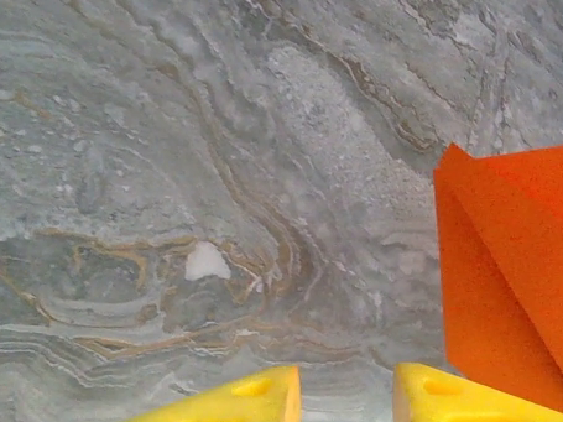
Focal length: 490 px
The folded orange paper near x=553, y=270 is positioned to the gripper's right.
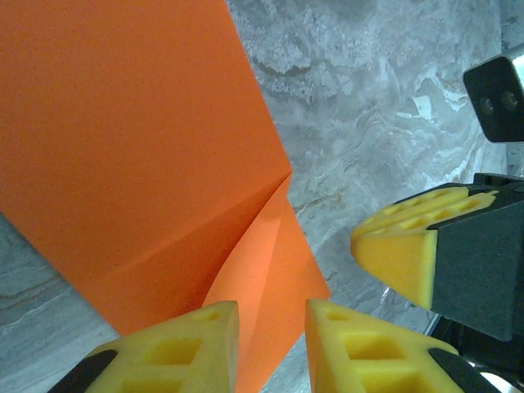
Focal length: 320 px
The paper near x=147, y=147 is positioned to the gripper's left.
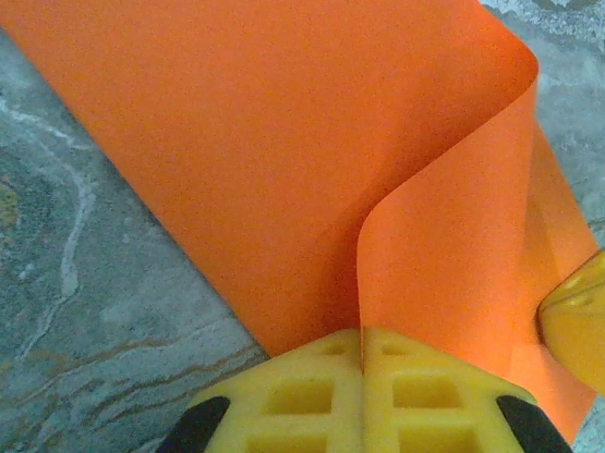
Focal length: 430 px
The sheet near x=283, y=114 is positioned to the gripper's left.
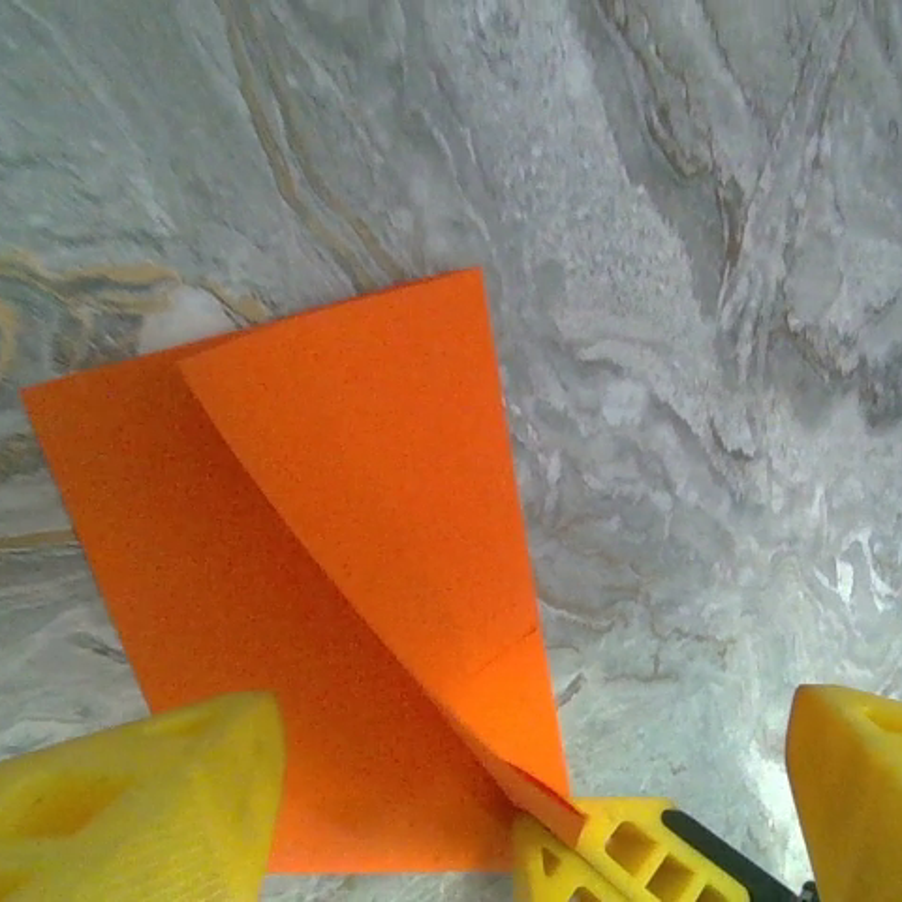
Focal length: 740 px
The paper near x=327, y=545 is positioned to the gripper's left.
